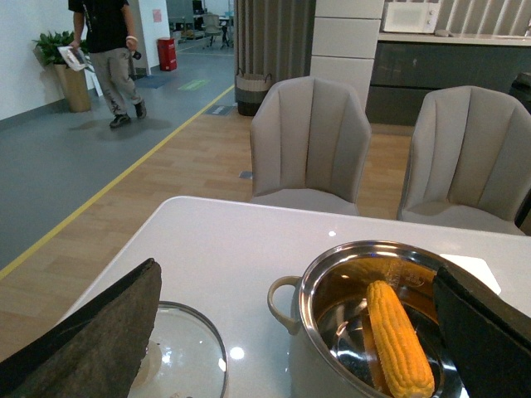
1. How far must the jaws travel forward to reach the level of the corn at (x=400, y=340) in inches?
6.8 inches
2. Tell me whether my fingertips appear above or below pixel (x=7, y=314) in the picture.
Above
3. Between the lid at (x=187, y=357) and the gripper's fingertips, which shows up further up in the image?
The gripper's fingertips
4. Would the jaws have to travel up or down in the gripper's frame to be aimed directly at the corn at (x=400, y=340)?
Down
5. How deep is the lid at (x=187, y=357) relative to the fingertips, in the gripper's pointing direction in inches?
8.6 inches
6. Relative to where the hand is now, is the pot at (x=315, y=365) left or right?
Right
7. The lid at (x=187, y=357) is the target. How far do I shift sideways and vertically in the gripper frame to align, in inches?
Left: 4.7 inches / down: 13.8 inches
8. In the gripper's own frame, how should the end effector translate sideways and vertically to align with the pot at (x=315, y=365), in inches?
Right: 1.7 inches / down: 9.3 inches
